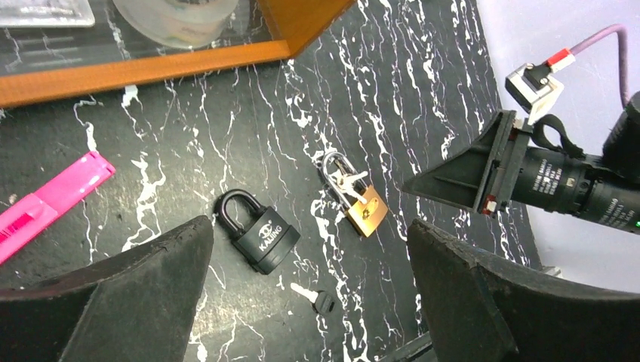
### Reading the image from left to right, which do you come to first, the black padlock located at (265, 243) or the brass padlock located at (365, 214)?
The black padlock.

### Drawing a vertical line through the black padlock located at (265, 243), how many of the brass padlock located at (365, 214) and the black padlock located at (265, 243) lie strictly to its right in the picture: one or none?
One.

